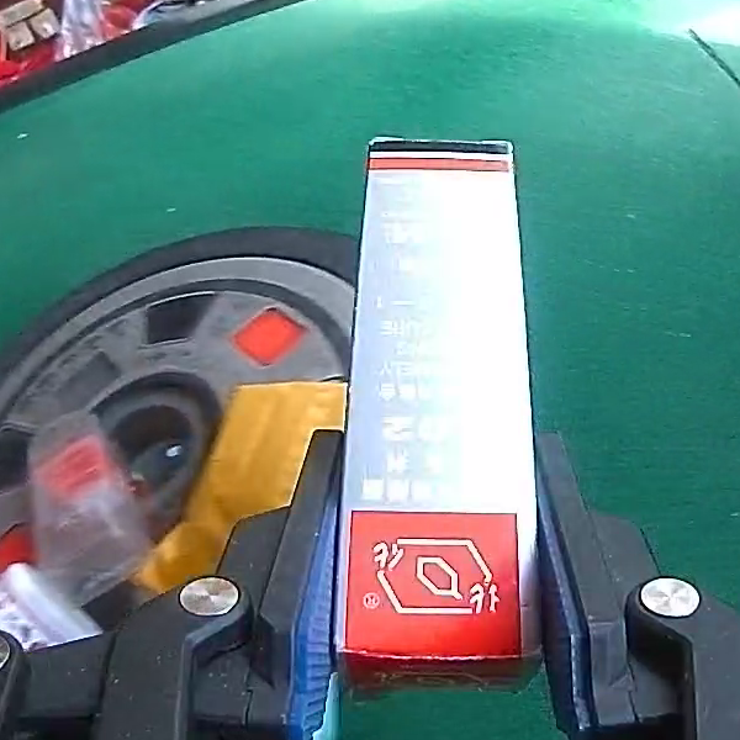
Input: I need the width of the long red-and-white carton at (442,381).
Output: roughly 2.7 centimeters
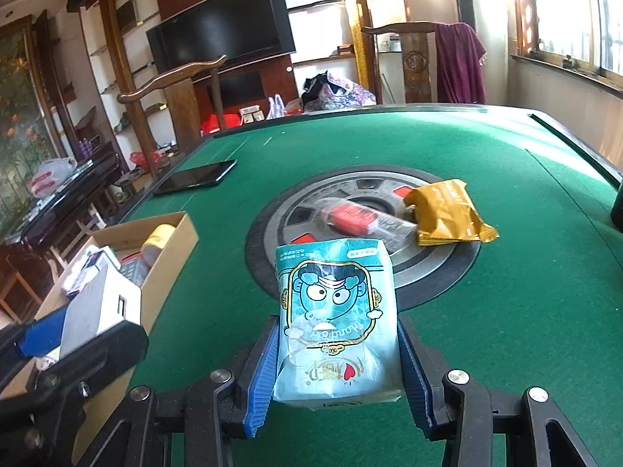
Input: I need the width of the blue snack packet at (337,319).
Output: roughly 4.8 centimeters
